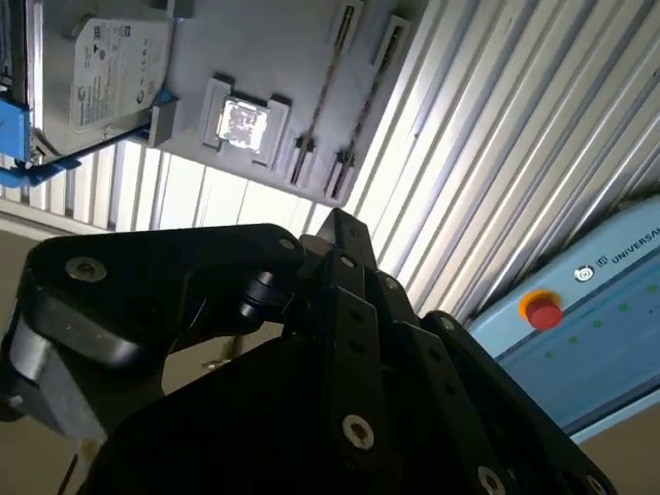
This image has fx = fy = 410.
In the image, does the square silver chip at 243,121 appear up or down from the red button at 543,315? Up.
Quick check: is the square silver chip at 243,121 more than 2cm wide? Yes.
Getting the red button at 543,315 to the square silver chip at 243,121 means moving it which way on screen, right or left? Left.
